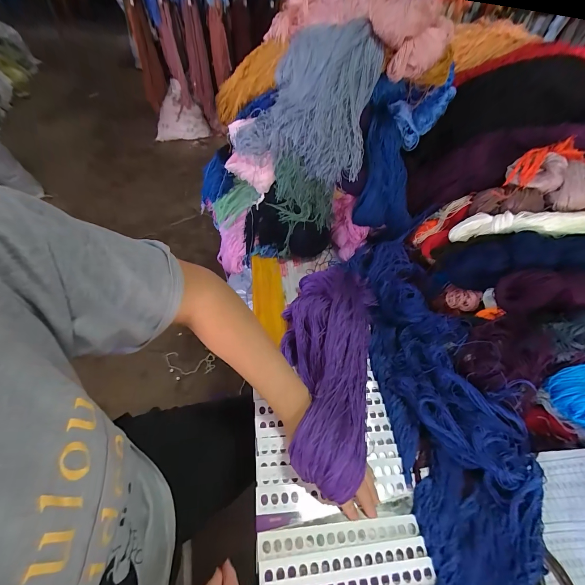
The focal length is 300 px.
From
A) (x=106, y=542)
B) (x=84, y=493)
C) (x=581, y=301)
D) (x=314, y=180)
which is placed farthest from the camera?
(x=314, y=180)

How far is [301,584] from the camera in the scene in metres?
0.341

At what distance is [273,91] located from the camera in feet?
1.958

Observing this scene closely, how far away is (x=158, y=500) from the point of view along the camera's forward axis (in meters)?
0.415

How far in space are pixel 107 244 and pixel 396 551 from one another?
0.477 meters

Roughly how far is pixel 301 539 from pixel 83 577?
0.249 m

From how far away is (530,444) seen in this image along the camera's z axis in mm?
438

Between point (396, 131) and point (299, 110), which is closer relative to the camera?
point (299, 110)

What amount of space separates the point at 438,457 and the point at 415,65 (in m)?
0.631

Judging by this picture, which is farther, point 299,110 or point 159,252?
point 299,110

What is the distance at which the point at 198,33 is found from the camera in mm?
2167

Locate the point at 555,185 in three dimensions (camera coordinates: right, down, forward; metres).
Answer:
(0.444, -0.181, 0.503)

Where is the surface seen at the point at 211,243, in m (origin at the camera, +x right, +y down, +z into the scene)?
(-0.502, -0.303, 1.842)

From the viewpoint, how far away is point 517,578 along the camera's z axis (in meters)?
0.349

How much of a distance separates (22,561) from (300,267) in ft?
1.918

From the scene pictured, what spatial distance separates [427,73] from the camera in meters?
0.531

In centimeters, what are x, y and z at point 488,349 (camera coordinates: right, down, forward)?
(29.3, 8.6, 44.5)

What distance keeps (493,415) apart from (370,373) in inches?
7.27

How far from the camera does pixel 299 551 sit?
36.2 cm

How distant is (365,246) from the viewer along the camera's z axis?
0.685 meters

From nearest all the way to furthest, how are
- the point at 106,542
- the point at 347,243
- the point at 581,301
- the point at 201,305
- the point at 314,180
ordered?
the point at 106,542 → the point at 201,305 → the point at 581,301 → the point at 314,180 → the point at 347,243

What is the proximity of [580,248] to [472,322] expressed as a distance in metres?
0.180

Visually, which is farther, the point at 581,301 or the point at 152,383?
the point at 152,383
